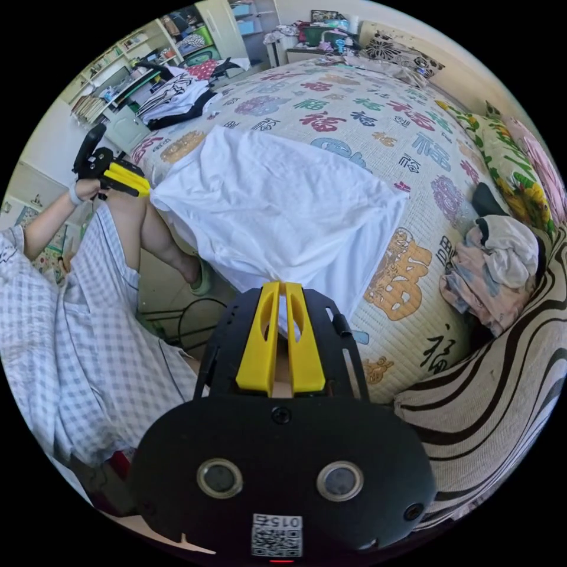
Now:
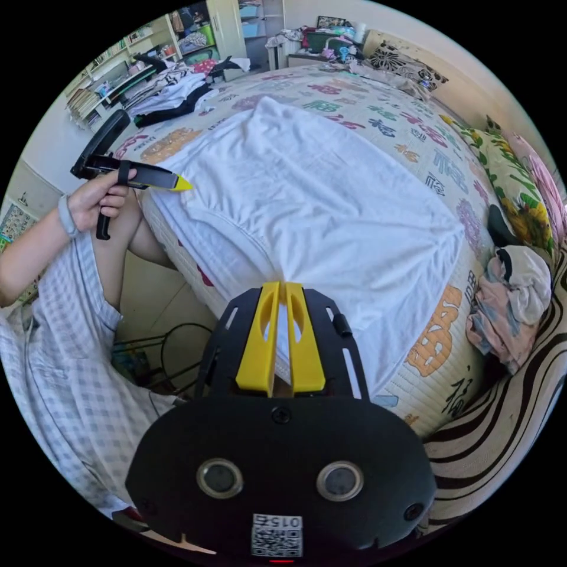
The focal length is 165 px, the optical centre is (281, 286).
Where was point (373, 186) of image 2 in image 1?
[345, 168]
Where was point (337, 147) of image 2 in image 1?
[318, 140]
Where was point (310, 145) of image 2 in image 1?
[297, 141]
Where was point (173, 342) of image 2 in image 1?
[190, 315]
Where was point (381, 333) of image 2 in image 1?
[345, 275]
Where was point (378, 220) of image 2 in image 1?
[346, 194]
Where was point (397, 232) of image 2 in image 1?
[362, 202]
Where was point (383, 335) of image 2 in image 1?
[347, 276]
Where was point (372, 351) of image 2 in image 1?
[338, 288]
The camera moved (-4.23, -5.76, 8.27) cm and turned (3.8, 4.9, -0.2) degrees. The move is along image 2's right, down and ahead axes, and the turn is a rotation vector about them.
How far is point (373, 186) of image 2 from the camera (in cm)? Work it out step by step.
Match in image 1: (345, 168)
Lens distortion: too large to triangulate
Estimated depth ~ 21.5 cm
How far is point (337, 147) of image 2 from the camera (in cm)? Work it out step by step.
Match in image 1: (318, 140)
Lens distortion: too large to triangulate
Estimated depth ~ 23.2 cm
